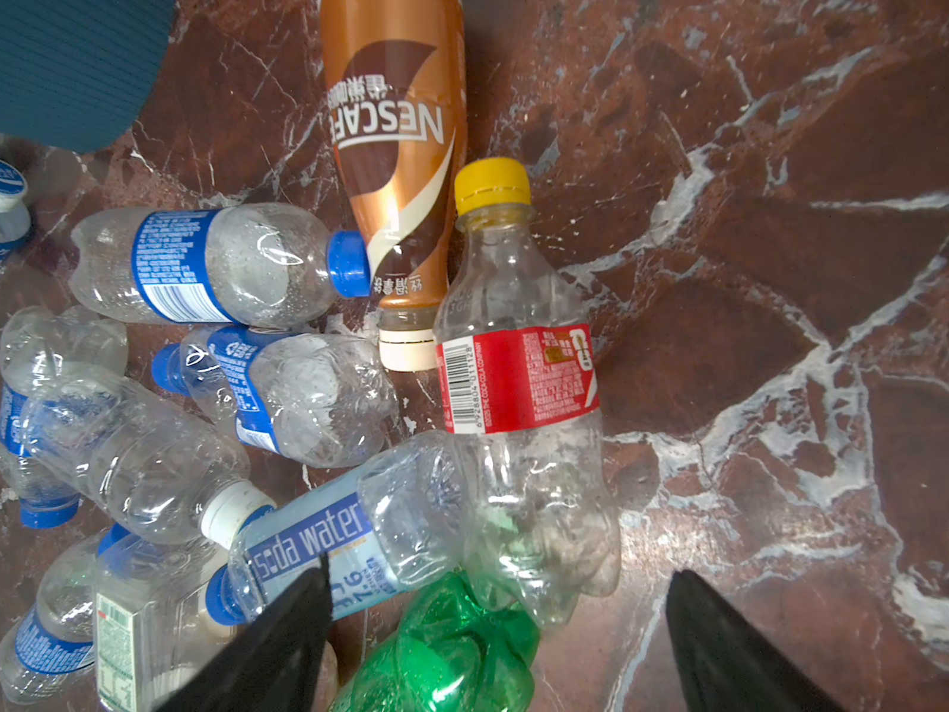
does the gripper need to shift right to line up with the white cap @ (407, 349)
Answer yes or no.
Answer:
no
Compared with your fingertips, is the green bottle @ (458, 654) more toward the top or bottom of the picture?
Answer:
bottom
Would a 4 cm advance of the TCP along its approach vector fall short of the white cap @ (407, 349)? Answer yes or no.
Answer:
yes
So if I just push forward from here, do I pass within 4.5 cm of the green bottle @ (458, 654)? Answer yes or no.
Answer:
no
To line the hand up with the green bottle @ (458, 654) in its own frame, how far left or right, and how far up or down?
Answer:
left by 1.2 cm and down by 7.8 cm
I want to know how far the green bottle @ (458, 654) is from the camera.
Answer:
15.5 cm
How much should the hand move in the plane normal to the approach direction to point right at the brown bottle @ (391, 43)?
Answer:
left by 3.5 cm and up by 11.8 cm
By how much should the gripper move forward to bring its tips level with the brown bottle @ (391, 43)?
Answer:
11.7 cm
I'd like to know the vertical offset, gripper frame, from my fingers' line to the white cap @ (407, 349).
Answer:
up by 1.0 cm
